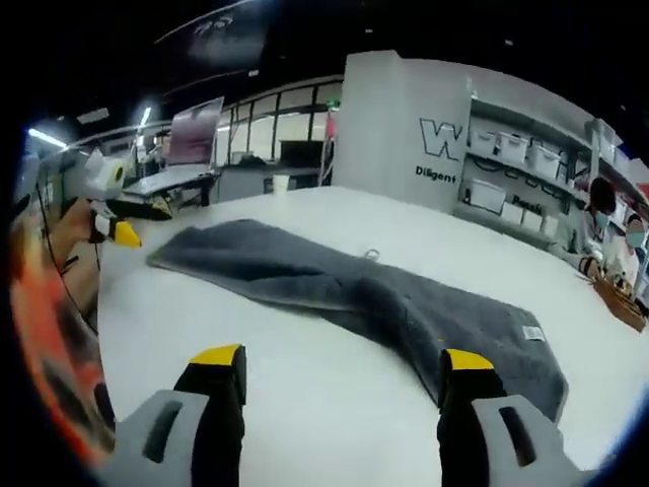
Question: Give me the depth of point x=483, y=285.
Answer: roughly 0.35 metres

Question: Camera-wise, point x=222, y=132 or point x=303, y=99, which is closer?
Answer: point x=303, y=99

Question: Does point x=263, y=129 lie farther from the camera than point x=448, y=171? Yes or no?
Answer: yes

